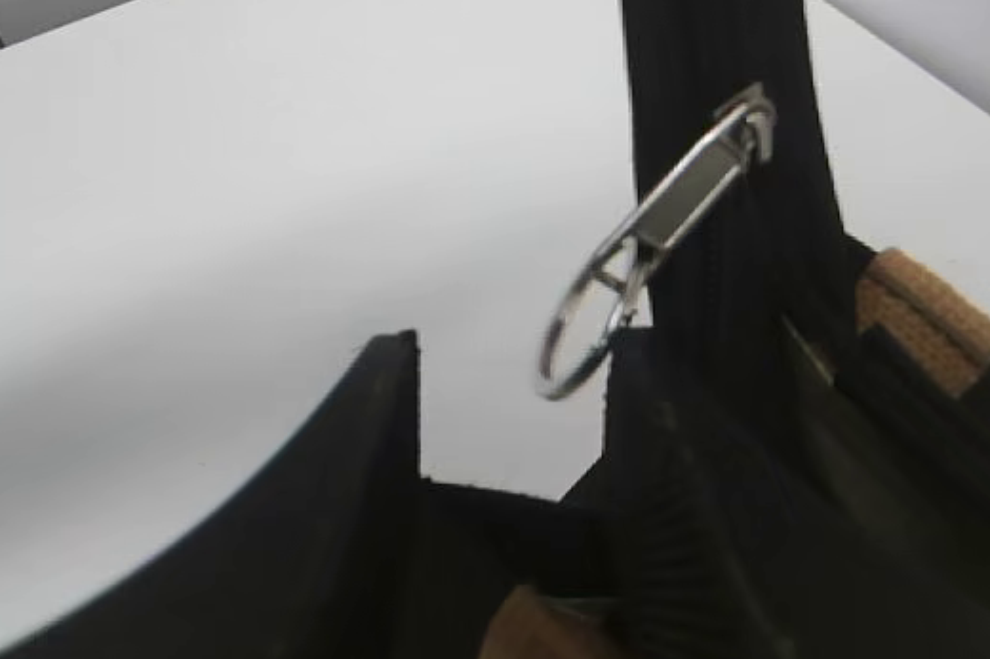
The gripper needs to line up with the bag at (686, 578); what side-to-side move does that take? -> right: 1.4 centimetres
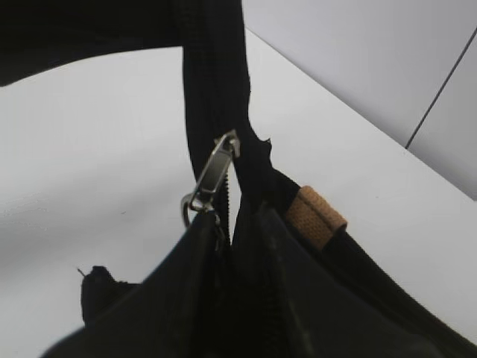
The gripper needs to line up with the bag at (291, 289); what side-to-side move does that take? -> right: 1.1 centimetres
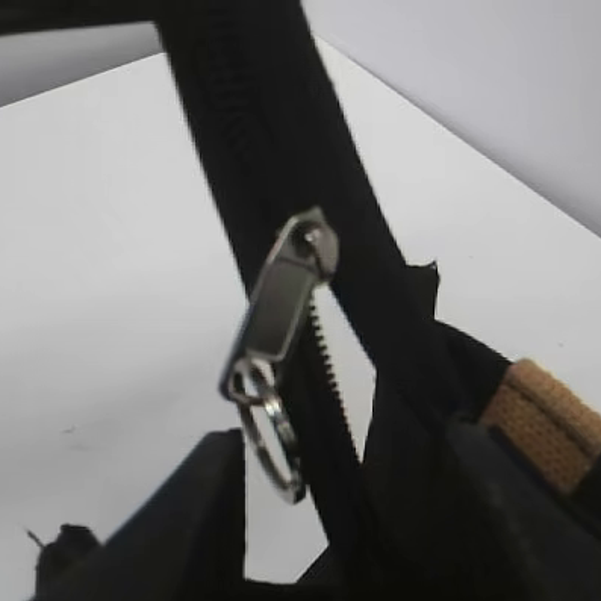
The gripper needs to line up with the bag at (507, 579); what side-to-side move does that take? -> right: 1.8 centimetres
